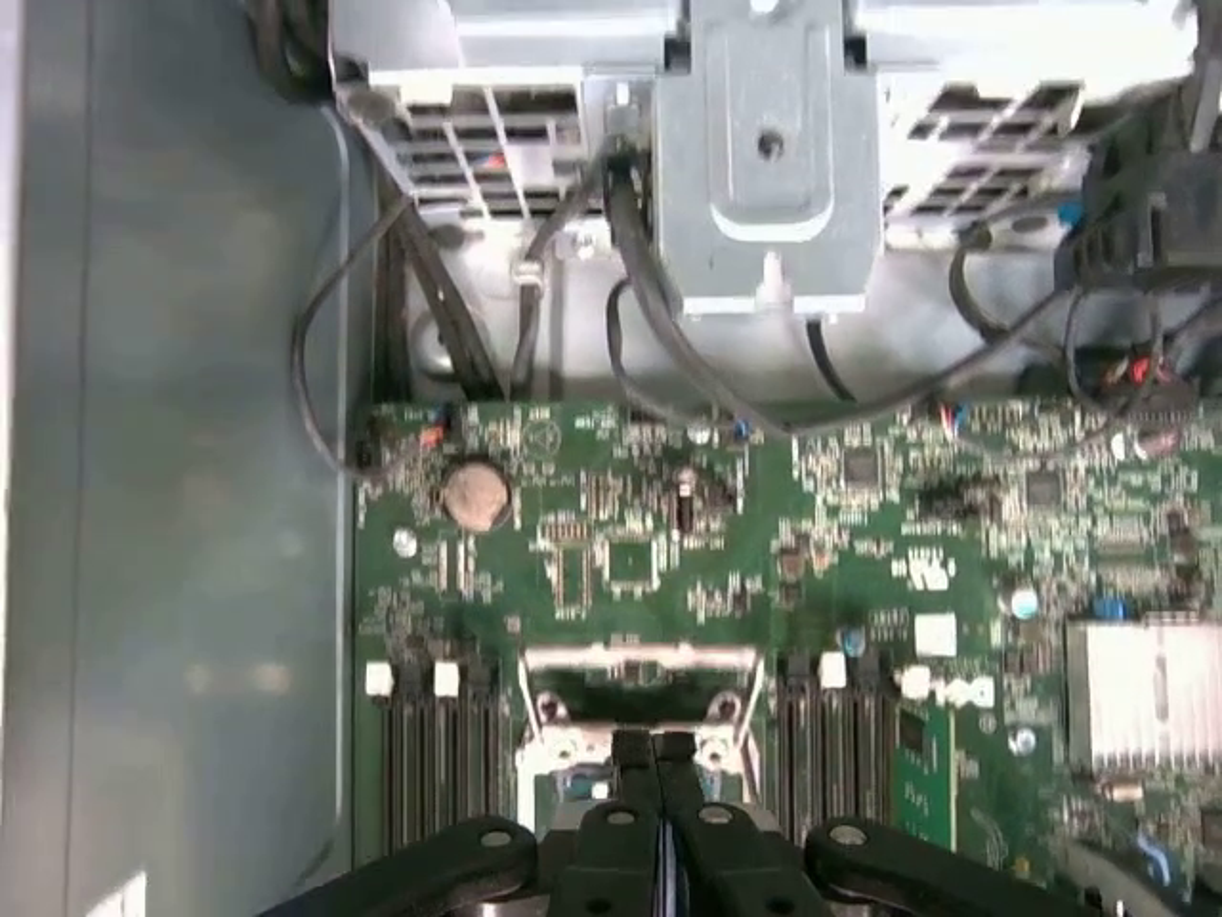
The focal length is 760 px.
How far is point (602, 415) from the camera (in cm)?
24.4
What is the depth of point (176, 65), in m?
0.151
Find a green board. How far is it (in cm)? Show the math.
Location: (884, 533)
Edge pixels: (356, 641), (1062, 641)
Size in the image = 1062 − 356 = 706 px
Real size ≈ 22.4 cm
Distance = focal length × real size ÷ size in the image = 760 × 22.4 ÷ 706 = 24.1 cm
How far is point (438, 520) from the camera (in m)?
0.243
